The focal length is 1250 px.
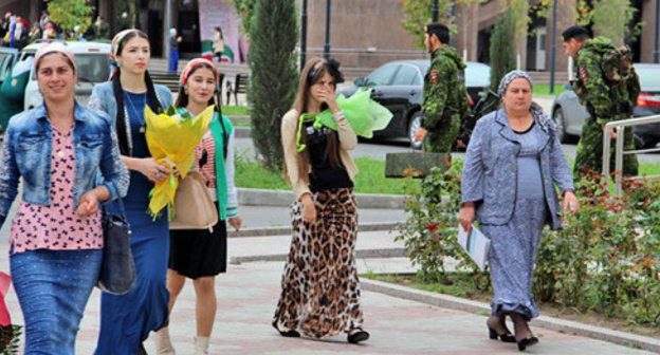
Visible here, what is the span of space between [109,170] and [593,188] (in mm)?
4422

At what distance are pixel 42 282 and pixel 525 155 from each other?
3.42 m

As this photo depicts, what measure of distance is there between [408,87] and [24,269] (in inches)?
697

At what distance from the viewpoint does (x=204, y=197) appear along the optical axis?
673 centimetres

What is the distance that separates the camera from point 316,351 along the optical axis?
7.40 meters

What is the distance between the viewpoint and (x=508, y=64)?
24641 millimetres

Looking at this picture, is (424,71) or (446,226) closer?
(446,226)

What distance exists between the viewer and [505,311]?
25.1 ft

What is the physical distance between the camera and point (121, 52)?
643cm

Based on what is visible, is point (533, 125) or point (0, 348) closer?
point (0, 348)

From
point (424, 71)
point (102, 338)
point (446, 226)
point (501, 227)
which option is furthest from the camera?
point (424, 71)

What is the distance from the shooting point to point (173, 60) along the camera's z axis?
153ft

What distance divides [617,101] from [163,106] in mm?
5983

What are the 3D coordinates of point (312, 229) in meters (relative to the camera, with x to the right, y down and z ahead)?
(-0.11, 0.33, 7.81)

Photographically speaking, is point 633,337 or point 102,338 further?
point 633,337

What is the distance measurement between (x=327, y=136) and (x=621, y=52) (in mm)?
4271

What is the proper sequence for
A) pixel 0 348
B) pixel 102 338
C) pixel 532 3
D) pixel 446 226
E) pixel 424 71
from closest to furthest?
pixel 0 348, pixel 102 338, pixel 446 226, pixel 424 71, pixel 532 3

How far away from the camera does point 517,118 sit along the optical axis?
7.80 m

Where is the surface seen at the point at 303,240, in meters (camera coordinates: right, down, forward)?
(-0.17, 0.40, 7.85)

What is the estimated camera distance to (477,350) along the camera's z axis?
7516 millimetres

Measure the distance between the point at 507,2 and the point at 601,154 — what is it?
39939 millimetres

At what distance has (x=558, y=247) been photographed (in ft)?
28.2

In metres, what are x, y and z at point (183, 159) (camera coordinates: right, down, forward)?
(-0.76, -0.10, 6.45)
